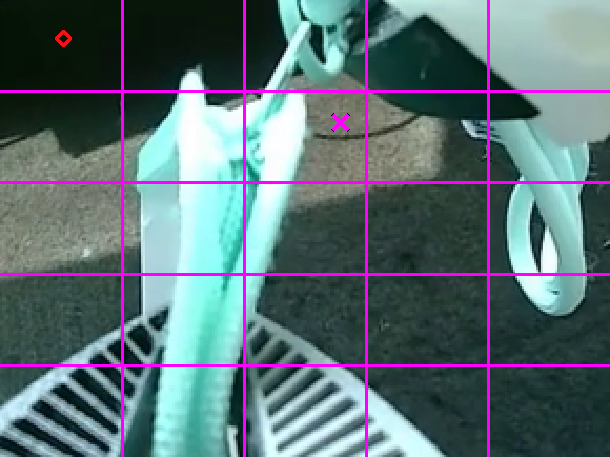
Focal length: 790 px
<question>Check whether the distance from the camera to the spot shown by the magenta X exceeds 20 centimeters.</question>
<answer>Yes</answer>
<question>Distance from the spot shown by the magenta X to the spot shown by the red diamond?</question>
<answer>About 15.7 centimeters, straight-line.</answer>
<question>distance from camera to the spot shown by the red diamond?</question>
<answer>Roughly 41.0 centimeters from the viewpoint.</answer>
